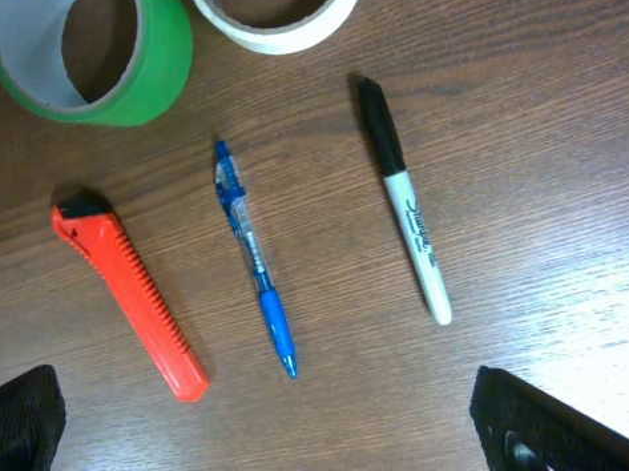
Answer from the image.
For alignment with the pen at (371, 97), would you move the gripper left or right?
Right
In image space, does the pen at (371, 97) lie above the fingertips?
Yes
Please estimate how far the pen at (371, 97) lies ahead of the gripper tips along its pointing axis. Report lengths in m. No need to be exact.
0.16 m
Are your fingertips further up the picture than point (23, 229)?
No
